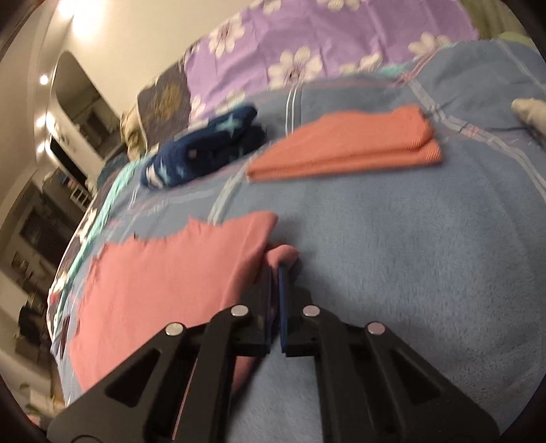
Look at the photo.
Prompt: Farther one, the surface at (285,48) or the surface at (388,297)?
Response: Checking the surface at (285,48) against the surface at (388,297), the farther from the camera turns out to be the surface at (285,48).

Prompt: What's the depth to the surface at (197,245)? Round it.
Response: The camera is separated from the surface at (197,245) by 19 cm.

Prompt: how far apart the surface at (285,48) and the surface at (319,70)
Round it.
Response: The distance of the surface at (285,48) from the surface at (319,70) is about 19 cm.

